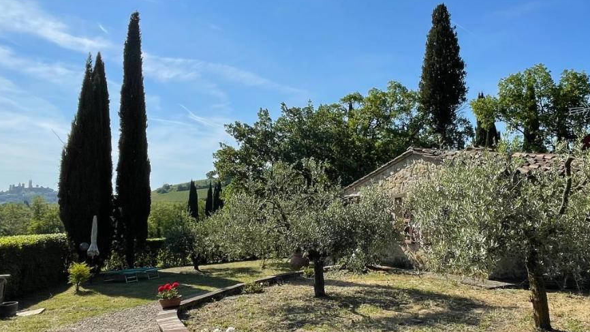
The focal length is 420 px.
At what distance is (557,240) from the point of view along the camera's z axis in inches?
243

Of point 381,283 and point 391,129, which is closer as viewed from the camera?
point 381,283

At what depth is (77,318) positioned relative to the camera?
10633 mm

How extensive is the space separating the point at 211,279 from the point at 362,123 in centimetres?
2023

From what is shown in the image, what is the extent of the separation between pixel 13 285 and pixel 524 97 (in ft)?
108

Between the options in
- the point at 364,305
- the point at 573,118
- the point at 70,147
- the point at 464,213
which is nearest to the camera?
the point at 464,213

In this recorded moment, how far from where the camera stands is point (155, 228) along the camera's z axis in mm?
46039

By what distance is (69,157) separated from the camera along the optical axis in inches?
717

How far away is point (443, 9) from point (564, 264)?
3265cm

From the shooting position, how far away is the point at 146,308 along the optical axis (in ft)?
36.6

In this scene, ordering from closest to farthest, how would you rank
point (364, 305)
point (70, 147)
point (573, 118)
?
1. point (364, 305)
2. point (70, 147)
3. point (573, 118)

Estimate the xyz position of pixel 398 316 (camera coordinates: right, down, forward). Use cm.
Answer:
(214, 306, 854)

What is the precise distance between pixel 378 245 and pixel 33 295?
1152cm

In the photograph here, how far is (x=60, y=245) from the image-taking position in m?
17.7

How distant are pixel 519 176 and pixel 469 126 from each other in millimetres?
29231

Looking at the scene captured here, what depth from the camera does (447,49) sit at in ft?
109

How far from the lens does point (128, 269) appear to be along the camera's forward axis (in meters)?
17.5

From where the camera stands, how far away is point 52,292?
49.6ft

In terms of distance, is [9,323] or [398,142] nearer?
[9,323]

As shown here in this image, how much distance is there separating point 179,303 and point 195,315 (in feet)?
1.87

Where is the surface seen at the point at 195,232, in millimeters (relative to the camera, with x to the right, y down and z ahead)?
(-4125, 2788, 18488)

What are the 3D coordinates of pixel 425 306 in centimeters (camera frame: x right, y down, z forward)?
(296, 316, 939)

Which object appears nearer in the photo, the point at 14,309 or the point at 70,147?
the point at 14,309
